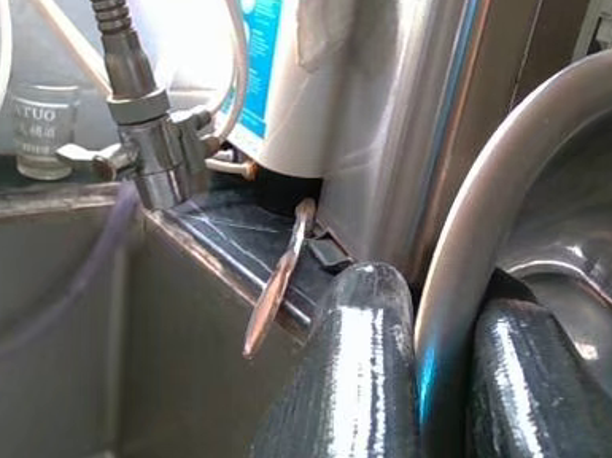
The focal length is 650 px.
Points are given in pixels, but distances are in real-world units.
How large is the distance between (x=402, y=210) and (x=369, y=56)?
0.298 feet

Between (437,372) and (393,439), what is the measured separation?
0.019 metres

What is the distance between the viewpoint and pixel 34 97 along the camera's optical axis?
16.06 inches

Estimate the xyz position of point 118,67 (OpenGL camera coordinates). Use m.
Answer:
(-0.076, 0.066, -0.269)

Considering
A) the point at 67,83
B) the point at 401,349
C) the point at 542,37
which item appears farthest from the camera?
the point at 67,83

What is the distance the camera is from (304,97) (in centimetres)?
39.8

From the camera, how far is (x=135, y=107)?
0.905ft

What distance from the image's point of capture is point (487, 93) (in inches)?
12.78

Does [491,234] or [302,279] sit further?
[302,279]

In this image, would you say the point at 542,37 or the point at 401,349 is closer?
the point at 401,349

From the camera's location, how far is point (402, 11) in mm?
331

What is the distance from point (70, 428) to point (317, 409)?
1.568 ft

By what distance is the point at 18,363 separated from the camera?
1.447 ft

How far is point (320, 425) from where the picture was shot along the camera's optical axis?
6.2 cm

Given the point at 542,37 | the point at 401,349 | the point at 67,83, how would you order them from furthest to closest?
the point at 67,83 → the point at 542,37 → the point at 401,349

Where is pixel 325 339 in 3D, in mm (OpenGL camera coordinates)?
(2, -13, -73)

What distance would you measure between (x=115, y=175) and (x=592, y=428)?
248 millimetres

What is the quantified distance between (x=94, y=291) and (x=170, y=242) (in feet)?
0.284

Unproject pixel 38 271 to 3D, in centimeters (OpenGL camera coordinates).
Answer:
(-16.9, -2.7, -42.5)

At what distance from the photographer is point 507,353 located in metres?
0.069

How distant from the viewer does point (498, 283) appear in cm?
8.4

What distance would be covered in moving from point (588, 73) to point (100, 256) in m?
0.394

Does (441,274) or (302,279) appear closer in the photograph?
(441,274)
